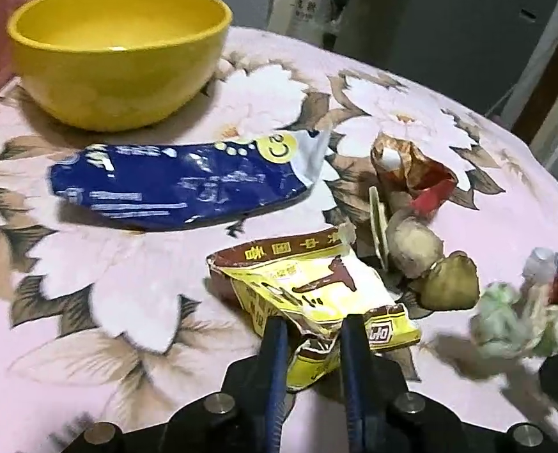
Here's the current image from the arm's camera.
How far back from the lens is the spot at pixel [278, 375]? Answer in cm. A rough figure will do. Around 9 cm.
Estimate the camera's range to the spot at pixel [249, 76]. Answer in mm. I'd estimate 257 mm.
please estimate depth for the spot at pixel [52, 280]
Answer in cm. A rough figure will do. About 13 cm from the camera.
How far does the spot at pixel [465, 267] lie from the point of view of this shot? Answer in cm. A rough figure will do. It's roughly 17 cm from the lens.
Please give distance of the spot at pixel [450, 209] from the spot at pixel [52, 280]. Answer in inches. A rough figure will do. Close to 8 in.
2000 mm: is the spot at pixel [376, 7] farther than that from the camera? No
